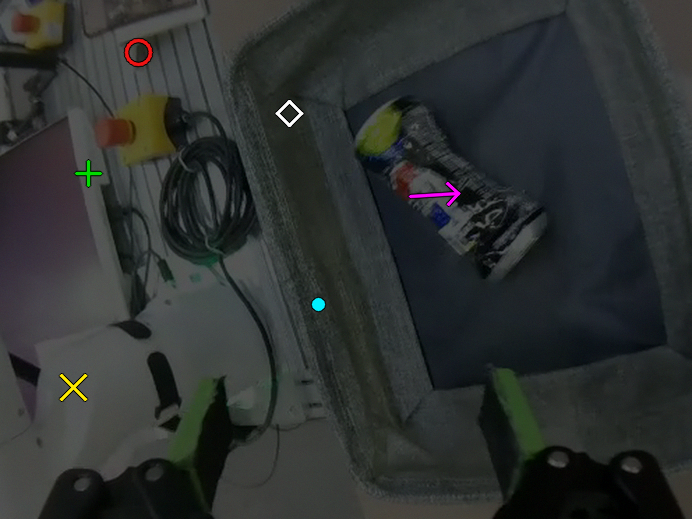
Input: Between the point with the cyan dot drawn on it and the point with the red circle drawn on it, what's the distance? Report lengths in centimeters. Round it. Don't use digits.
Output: Fifty-three centimetres.
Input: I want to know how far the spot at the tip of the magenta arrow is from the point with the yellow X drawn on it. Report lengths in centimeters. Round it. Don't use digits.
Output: Thirty-five centimetres.
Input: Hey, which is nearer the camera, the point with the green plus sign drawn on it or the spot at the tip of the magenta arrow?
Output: The spot at the tip of the magenta arrow.
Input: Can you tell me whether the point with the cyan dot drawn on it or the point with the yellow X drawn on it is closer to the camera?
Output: The point with the cyan dot drawn on it.
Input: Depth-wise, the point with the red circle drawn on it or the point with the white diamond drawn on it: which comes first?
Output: The point with the white diamond drawn on it.
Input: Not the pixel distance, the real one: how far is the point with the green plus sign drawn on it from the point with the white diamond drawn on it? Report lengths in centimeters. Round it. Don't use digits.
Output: Forty-nine centimetres.
